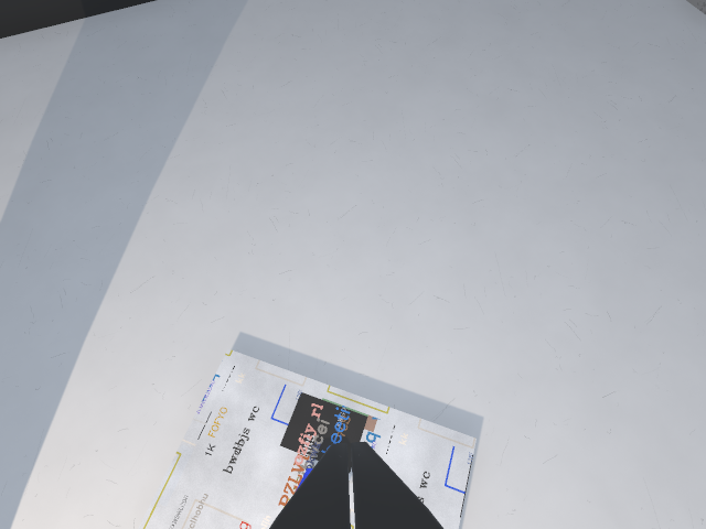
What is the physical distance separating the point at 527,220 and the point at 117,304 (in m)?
0.437

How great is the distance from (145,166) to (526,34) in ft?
1.817

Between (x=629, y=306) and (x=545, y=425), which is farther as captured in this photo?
(x=629, y=306)

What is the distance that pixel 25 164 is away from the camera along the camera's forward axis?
1.637ft

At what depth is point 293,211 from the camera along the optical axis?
45.8 centimetres

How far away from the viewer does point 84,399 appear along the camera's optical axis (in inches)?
14.52

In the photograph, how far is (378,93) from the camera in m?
0.542

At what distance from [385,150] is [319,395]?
0.975 feet

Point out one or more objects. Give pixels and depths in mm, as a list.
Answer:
- book [285,438]: 338 mm

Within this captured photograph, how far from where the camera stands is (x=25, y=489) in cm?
33.7

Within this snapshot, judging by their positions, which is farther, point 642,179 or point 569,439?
point 642,179

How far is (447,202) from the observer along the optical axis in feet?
1.506

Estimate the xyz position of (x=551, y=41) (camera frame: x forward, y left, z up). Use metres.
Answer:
(0.583, -0.282, 0.318)

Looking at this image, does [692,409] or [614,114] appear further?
[614,114]

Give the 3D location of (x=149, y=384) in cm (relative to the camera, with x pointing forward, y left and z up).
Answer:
(37.4, 18.6, -10.9)

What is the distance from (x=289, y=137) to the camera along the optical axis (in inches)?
20.07

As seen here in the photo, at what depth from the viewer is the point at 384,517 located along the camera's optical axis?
79 millimetres

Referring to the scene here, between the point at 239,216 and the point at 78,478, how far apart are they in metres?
0.278
